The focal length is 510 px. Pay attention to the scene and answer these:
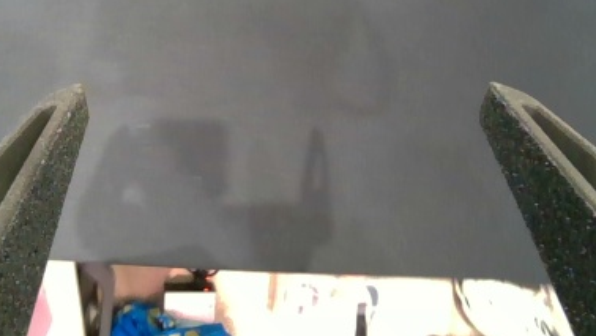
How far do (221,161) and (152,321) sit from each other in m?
0.797

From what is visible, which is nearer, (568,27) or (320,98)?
(320,98)

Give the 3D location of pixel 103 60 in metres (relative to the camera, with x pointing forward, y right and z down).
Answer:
(0.247, -0.099, -0.054)

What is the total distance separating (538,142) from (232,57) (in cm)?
18.7

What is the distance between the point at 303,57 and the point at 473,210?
0.134 m

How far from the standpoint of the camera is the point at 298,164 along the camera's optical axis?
0.282 meters

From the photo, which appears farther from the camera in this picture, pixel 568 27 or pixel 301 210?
pixel 568 27

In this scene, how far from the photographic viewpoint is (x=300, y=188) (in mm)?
284

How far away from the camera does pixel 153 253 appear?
265mm

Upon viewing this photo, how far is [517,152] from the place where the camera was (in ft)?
0.374

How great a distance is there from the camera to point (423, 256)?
1.011 ft

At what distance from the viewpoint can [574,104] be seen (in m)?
0.324

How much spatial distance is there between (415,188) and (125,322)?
810mm

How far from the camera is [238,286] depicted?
3.399 ft

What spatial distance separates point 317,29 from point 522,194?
185 millimetres

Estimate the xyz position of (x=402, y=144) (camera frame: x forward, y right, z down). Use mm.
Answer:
(297, 58, -14)

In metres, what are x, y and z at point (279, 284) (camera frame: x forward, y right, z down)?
(1.056, -0.041, 0.233)

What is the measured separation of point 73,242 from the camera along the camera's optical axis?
0.831 feet

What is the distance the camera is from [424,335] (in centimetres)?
115.5

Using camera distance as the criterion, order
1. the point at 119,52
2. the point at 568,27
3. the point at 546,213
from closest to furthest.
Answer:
the point at 546,213 → the point at 119,52 → the point at 568,27

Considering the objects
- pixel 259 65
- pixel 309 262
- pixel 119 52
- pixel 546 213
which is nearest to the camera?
pixel 546 213

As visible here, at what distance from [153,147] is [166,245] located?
0.052 metres
